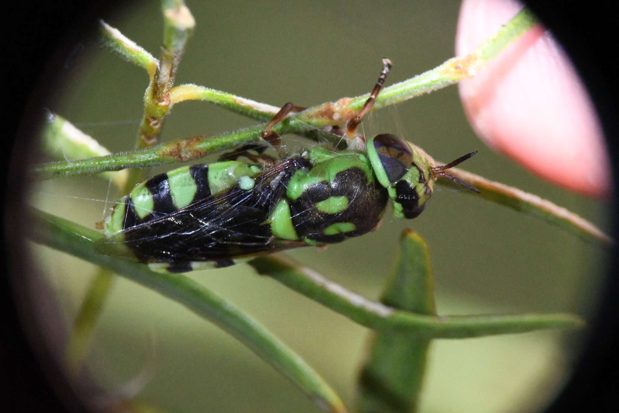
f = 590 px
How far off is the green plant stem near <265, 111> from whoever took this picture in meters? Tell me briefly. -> Looks like 0.020m.
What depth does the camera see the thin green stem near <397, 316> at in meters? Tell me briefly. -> Somewhere near 0.022m.
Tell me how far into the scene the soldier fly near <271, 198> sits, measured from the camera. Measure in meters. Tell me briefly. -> 0.023m, roughly.
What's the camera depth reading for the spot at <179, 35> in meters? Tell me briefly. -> Around 0.017m.
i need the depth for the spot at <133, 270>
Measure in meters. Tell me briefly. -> Looks like 0.022m.
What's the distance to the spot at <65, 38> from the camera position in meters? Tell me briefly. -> 0.022m from the camera.
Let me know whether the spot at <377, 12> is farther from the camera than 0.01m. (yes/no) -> yes
